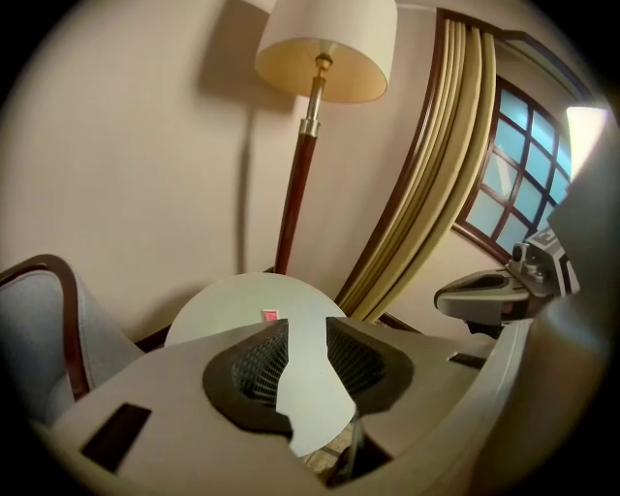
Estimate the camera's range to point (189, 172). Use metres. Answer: 0.398
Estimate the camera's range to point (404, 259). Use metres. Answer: 0.657
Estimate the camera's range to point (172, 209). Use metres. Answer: 0.407
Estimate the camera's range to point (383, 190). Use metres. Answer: 0.628
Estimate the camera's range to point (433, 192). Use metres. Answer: 0.525
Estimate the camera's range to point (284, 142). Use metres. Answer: 0.677
